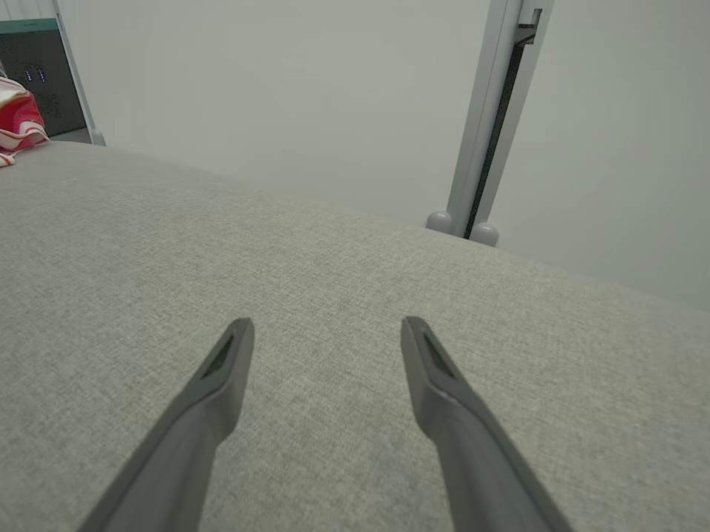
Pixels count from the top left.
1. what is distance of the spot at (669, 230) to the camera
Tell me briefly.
Somewhere near 0.480 metres.
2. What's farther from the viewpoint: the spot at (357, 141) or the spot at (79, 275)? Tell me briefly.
The spot at (357, 141) is deeper.
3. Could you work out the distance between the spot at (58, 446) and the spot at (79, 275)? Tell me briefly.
Around 0.105 metres, point to point.
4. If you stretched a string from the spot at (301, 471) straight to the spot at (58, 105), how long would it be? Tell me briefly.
~2.441 metres
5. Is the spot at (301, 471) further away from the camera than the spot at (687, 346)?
No.
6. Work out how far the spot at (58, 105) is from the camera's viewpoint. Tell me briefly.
That's 1.790 metres.
